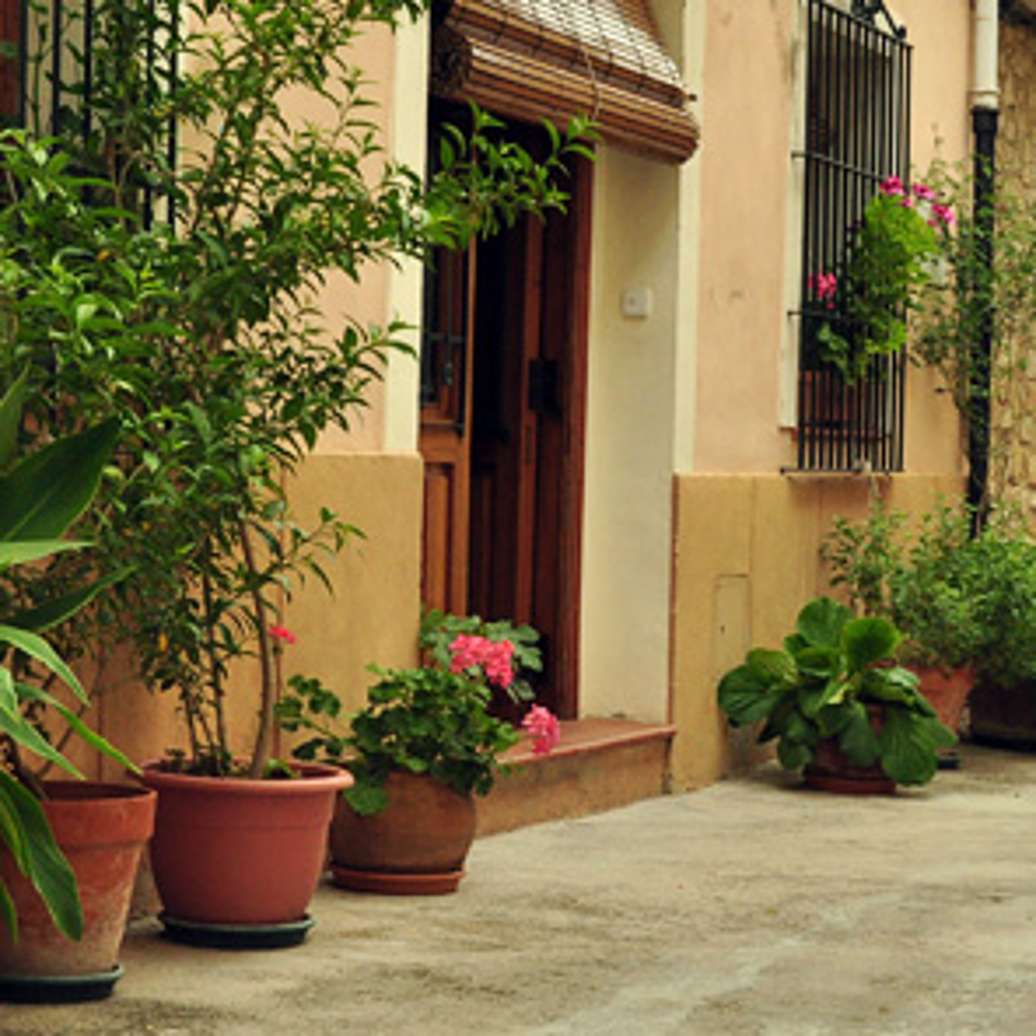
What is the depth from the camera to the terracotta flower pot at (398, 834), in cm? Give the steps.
Edges: (330, 831), (476, 831)
Real span across the view ≈ 34.0 cm
Apparent span = 476 - 330 = 146 px
Focal length ≈ 2610 px
Depth = focal length × real span / apparent span = 2610 × 34.0 / 146 = 607.8 cm
